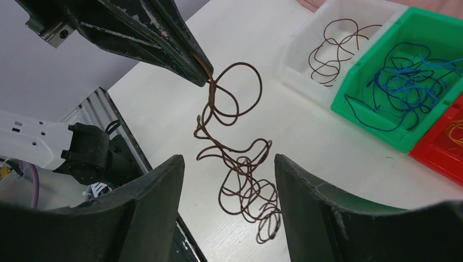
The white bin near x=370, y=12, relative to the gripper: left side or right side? Right, no doubt.
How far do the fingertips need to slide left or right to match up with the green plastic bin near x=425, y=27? For the green plastic bin near x=425, y=27: 28.8cm right.
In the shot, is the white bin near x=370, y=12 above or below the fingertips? The white bin near x=370, y=12 appears above the fingertips in the shot.
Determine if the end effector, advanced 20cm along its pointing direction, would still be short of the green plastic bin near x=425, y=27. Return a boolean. True
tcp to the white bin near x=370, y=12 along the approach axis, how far 31.8cm or so.
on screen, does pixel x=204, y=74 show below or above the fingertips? Pixel x=204, y=74 appears above the fingertips in the image.
